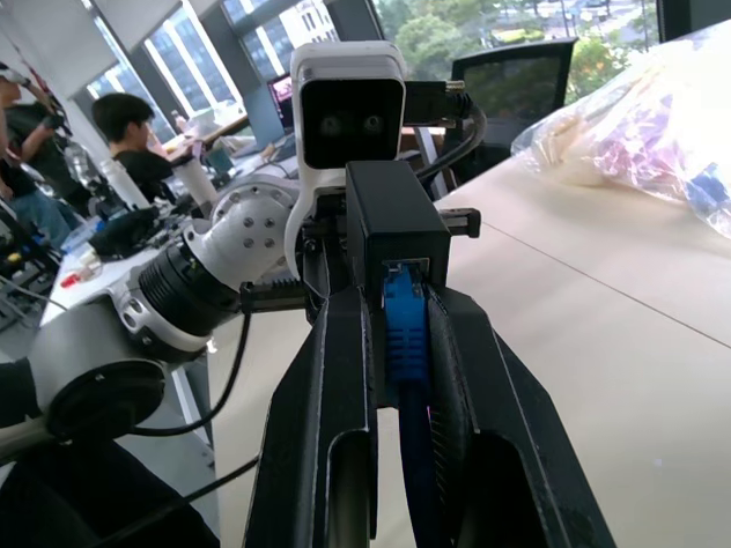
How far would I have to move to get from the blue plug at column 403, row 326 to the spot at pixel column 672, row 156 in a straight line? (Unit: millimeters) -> 489 millimeters
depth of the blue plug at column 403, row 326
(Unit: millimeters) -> 84 millimeters
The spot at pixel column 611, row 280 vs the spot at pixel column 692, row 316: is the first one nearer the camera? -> no
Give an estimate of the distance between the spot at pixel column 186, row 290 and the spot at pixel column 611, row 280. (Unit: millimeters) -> 360 millimeters
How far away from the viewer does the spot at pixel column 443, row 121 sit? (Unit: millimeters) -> 202 millimeters
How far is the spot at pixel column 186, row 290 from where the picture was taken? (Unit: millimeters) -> 259 millimeters
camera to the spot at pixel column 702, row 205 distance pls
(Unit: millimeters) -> 414 millimeters
